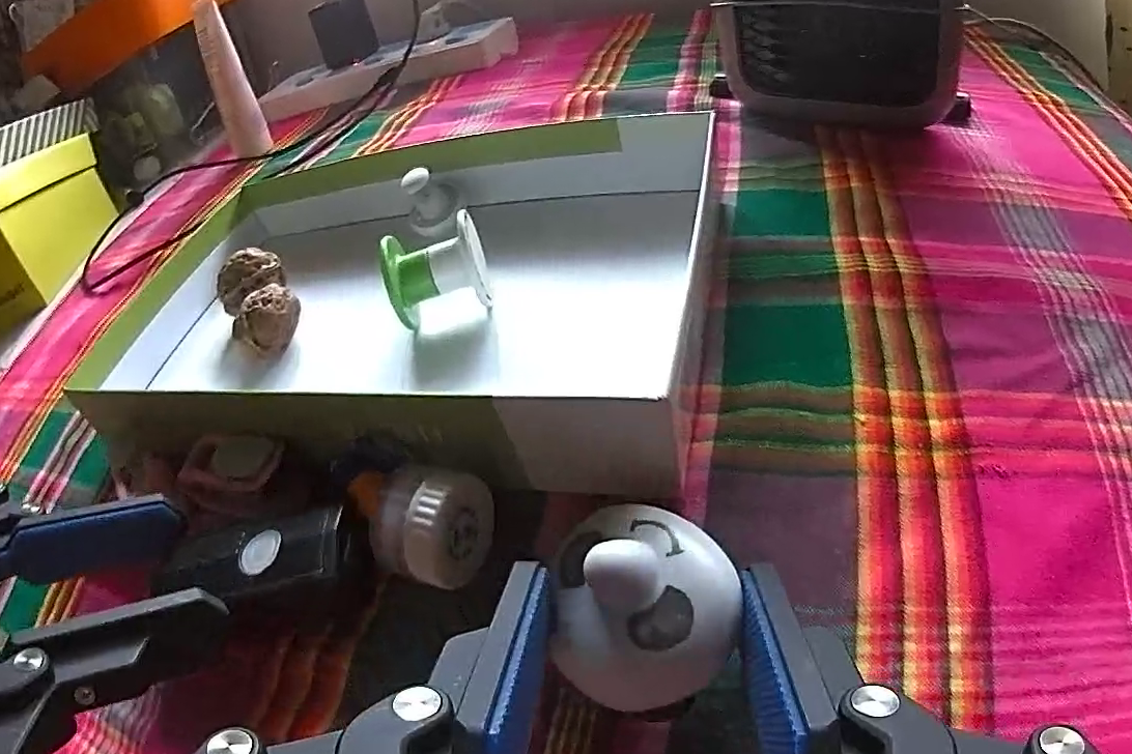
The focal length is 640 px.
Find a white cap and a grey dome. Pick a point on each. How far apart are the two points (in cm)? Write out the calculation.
White cap: at (435, 520), depth ≈ 12.9 cm
Grey dome: at (643, 618), depth ≈ 11.0 cm
Difference across the image ≈ 4.6 cm
Depth difference = 12.9 - 11.0 = 1.9 cm
Total distance = √(difference across the image² + depth difference²) = √(4.6² + 1.9²) = 5.0 cm
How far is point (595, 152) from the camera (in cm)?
23.5
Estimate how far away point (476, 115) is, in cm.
35.0
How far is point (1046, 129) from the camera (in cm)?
26.7
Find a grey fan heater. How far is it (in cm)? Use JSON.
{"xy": [840, 2], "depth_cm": 22.4}
